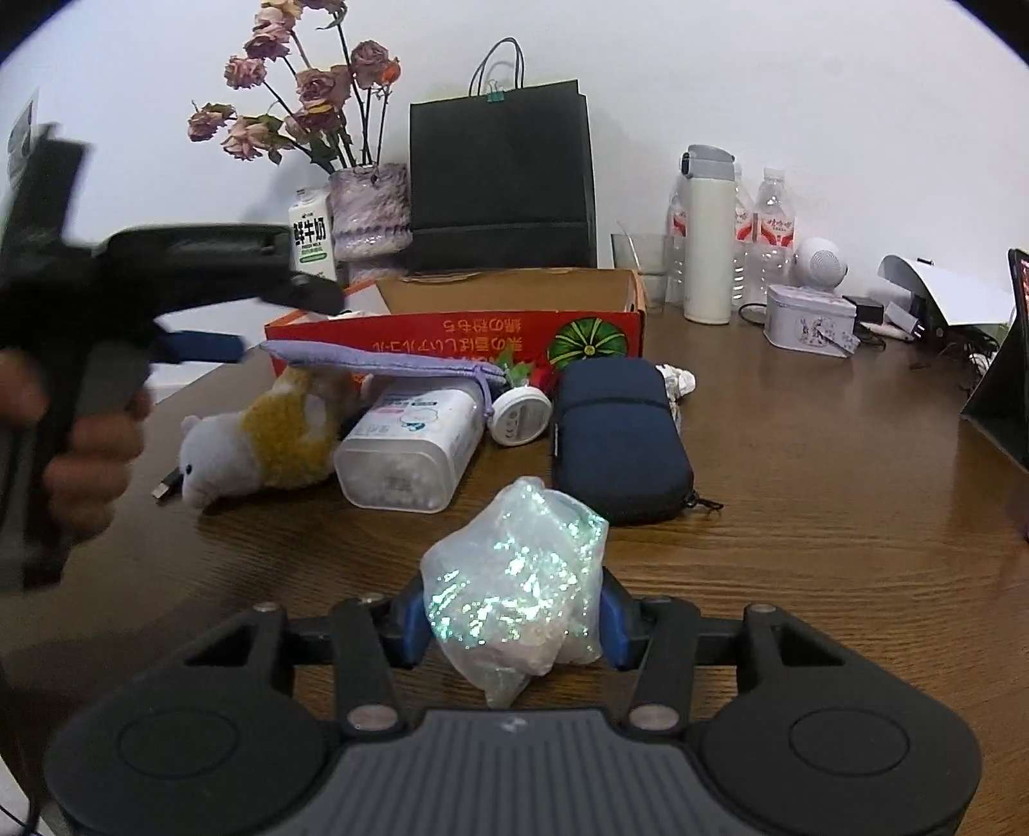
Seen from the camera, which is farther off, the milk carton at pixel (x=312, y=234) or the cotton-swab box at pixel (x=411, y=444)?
the milk carton
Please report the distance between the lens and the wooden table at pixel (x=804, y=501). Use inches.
9.1 in
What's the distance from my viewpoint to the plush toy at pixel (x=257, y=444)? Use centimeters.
24.0 cm
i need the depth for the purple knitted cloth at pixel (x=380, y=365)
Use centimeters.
26.1 cm
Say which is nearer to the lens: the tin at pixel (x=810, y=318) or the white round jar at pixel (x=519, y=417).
the white round jar
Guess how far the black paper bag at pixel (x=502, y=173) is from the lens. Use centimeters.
55.0 cm
